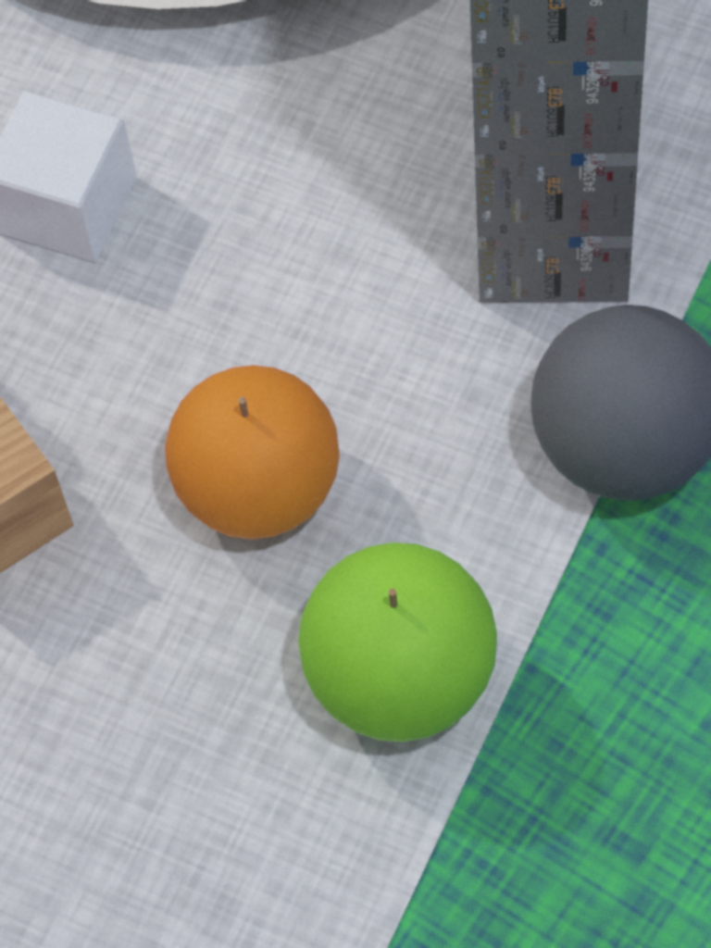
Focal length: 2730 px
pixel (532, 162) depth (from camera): 35.6 inches.
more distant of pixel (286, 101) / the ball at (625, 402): Pixel (286, 101).
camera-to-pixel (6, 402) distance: 38.6 inches.
